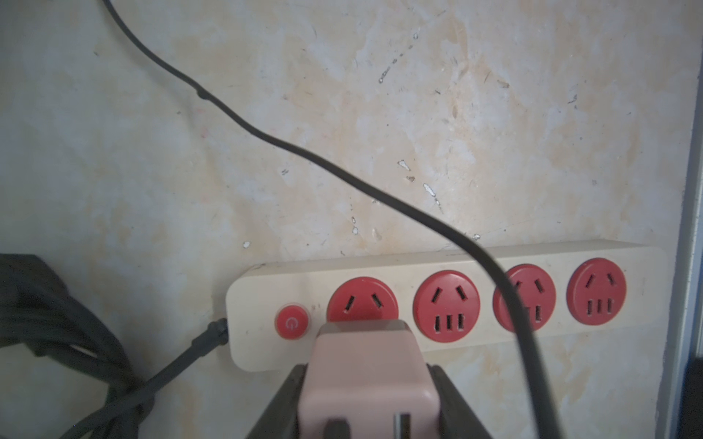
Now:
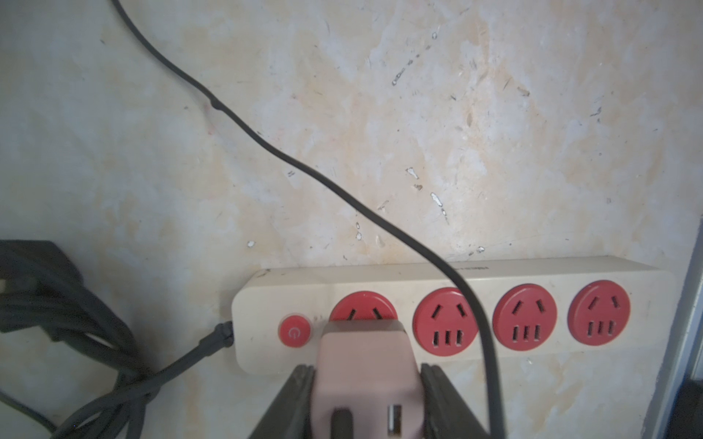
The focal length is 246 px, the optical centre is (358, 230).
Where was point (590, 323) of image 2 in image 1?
[589, 301]
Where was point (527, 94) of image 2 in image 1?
[507, 86]
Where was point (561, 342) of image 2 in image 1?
[562, 322]
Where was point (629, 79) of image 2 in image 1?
[599, 68]
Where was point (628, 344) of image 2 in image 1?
[630, 320]
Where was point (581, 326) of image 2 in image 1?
[580, 305]
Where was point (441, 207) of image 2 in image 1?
[434, 197]
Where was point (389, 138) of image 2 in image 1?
[379, 132]
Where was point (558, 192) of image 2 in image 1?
[546, 177]
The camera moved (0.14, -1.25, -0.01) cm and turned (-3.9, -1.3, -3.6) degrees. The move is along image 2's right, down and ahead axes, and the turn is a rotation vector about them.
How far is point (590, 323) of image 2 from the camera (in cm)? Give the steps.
Match in image 1: (589, 301)
Lens distortion: small
Without the rotation = (589, 301) rotated by (3.9, 1.3, 3.6) degrees = (591, 299)
Shift in y = 299 - 323 = -24 px
Pixels from centre = 299 - 230 = 69 px
Depth = (focal length * move down - pixels from centre * move ahead) / shift = (246 * (-1.25) - 69 * (-0.01)) / (-24) = (-307.5 - (-0.69)) / (-24) = -306.81 / (-24) = 12.8 cm
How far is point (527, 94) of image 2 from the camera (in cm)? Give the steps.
Match in image 1: (507, 86)
Lens distortion: small, but non-square pixels can throw off triangulation
Estimated depth: about 14.0 cm
